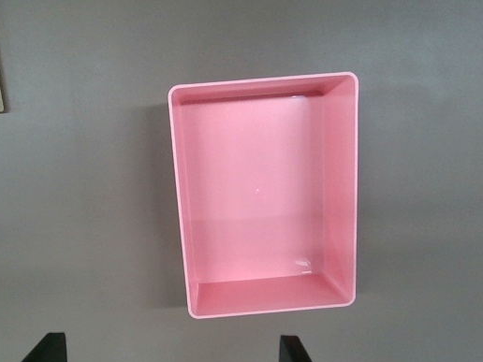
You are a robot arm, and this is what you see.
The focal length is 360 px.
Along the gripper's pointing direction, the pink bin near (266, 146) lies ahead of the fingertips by 0.416 m.
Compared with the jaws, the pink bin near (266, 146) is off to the right.
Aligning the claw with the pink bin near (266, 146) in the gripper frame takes 0.117 m to the right and 0.113 m up.
